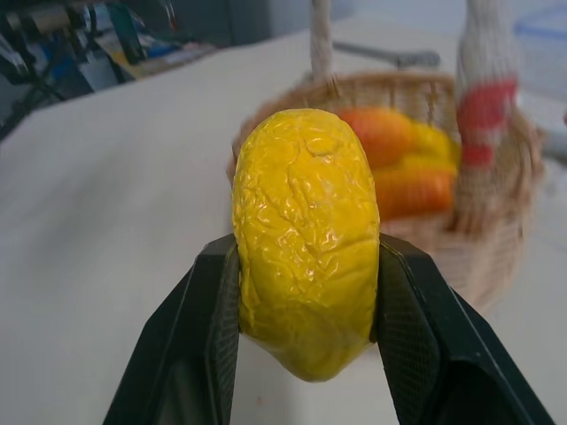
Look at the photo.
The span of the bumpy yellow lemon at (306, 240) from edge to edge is 3.3 centimeters.
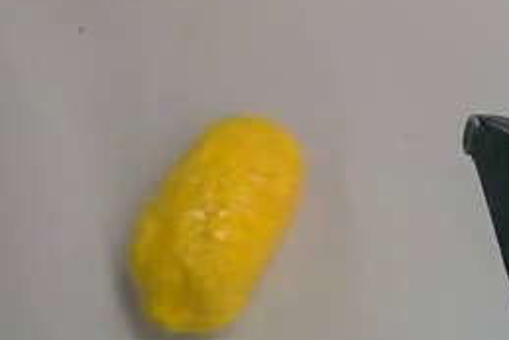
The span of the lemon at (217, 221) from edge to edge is 4.1 centimeters.
